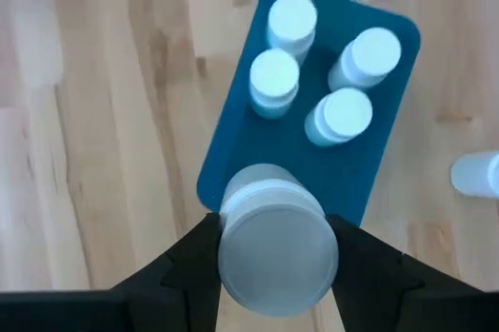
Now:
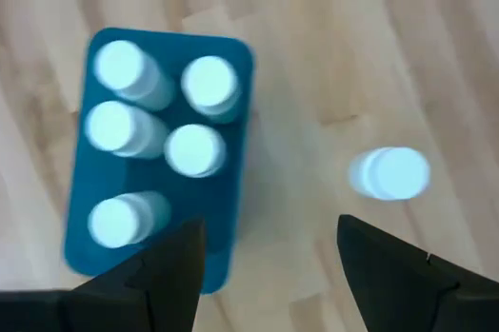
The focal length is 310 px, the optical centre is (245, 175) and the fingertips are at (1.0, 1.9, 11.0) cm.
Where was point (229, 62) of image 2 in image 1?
[399, 38]
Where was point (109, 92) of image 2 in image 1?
[264, 43]
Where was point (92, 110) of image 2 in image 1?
[261, 54]
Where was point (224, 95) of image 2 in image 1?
[389, 68]
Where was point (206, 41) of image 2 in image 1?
[378, 14]
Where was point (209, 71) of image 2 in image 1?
[379, 42]
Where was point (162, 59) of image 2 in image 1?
[321, 23]
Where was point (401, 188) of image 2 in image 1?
out of view
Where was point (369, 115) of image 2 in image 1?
[482, 119]
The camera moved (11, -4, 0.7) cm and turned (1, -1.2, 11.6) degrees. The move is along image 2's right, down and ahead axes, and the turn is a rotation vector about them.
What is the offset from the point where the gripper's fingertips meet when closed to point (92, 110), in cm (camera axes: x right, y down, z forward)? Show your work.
In image 1: (261, 54)
Lens distortion: small
Corrected for the turn = (261, 54) rotated by (-1, 1.2, -11.6) degrees = (243, 59)
Disparity in x = 243 - 92 = 151 px
Pixels from centre = 243 - 245 = -2 px
Depth = (focal length · move right - pixels from centre · move ahead) / disparity = (310 · 11 - (-2) · 0.7) / 151 = (3410 - (-1.4)) / 151 = 3411.4 / 151 = 22.6 cm
Right of the camera = (x - centre x) · depth / focal length = (92 - 245) · 22.6 / 310 = -11.2 cm
Down from the camera = (y - centre y) · depth / focal length = (110 - 175) · 22.6 / 310 = -4.7 cm
Offset = (right, down, depth) - fingertips = (-11.2, -4.7, 22.6) - (1.0, 1.9, 11.0) = (-12.2, -6.6, 11.6) cm
Between the fingers? no
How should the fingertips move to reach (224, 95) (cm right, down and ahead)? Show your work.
In image 1: (389, 68)
Lens distortion: small
Corrected for the turn = (389, 68) rotated by (-1, 1.2, -11.6) degrees = (372, 46)
Disparity in x = 372 - 224 = 148 px
Pixels from centre = 372 - 245 = 127 px
Depth = (focal length · move right - pixels from centre · move ahead) / disparity = (310 · 11 - 127 · 0.7) / 148 = (3410 - 88.9) / 148 = 3321.1 / 148 = 22.4 cm
Right of the camera = (x - centre x) · depth / focal length = (224 - 245) · 22.4 / 310 = -1.5 cm
Down from the camera = (y - centre y) · depth / focal length = (95 - 175) · 22.4 / 310 = -5.8 cm
Offset = (right, down, depth) - fingertips = (-1.5, -5.8, 22.4) - (1.0, 1.9, 11.0) = (-2.5, -7.7, 11.4) cm
Between the fingers? no
